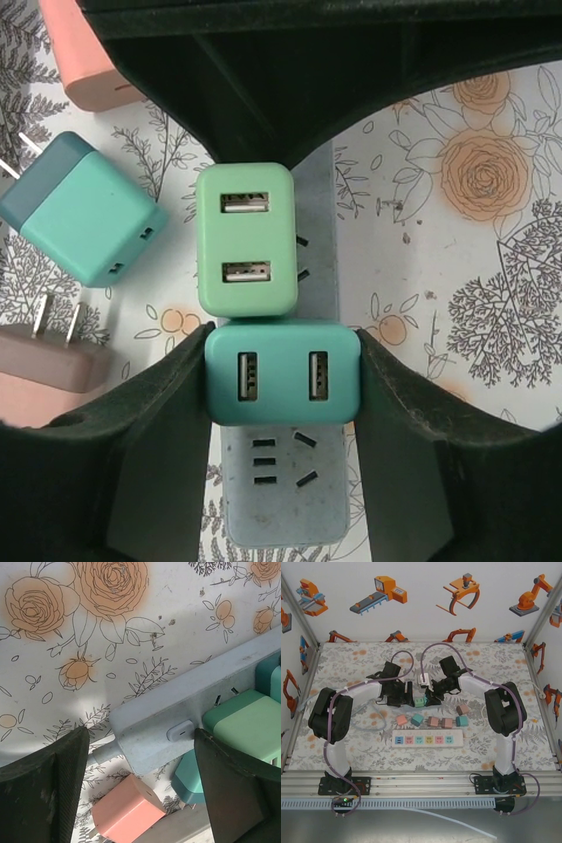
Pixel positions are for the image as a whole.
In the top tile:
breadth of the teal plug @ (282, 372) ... 0.027 metres
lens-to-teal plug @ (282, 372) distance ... 0.120 metres
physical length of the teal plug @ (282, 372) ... 0.040 metres
